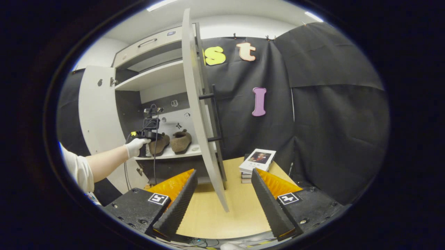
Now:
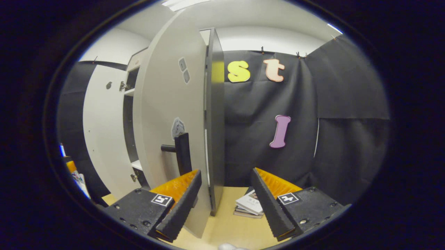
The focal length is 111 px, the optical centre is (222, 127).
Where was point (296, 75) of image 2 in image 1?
[266, 54]
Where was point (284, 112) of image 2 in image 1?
[259, 85]
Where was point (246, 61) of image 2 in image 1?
[221, 47]
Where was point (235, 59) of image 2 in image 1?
[210, 46]
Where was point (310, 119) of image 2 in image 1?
[284, 90]
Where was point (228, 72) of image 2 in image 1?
[206, 57]
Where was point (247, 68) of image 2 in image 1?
[222, 52]
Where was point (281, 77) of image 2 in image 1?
[253, 57]
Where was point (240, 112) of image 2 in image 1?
[221, 89]
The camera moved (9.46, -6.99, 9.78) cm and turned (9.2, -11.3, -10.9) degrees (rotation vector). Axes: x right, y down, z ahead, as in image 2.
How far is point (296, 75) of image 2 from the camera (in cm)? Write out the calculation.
Same point in image 1: (266, 54)
Lens distortion: too large to triangulate
Estimated depth: about 76.5 cm
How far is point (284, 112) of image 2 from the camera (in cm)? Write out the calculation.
Same point in image 1: (259, 85)
Lens distortion: too large to triangulate
Estimated depth: about 81.6 cm
